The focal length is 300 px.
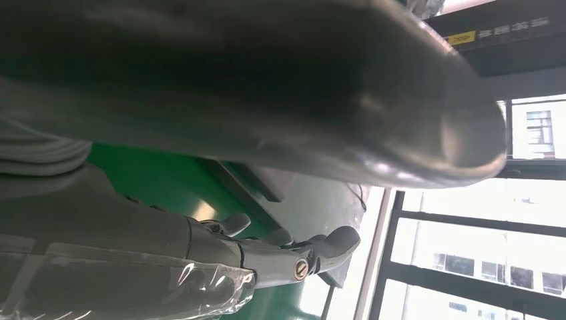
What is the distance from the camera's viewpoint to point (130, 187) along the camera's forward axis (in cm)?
28.7

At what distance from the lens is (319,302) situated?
0.517m

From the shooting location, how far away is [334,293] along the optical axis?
544 millimetres

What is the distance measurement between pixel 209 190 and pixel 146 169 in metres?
0.079

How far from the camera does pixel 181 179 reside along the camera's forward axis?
0.327 metres

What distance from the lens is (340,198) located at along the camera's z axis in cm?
49.5

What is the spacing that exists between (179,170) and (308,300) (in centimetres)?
32.0

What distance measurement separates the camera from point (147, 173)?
299 millimetres

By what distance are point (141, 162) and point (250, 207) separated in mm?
139

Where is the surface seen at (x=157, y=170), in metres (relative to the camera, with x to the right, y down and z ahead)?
(-0.128, 0.011, 0.307)

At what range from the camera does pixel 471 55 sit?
0.967 feet

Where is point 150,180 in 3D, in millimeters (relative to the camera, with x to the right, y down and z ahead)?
(-133, 21, 301)

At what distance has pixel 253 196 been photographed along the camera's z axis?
1.133 feet

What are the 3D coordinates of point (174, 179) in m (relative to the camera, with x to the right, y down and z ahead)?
(-0.116, 0.022, 0.321)

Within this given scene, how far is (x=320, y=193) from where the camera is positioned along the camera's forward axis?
450 mm
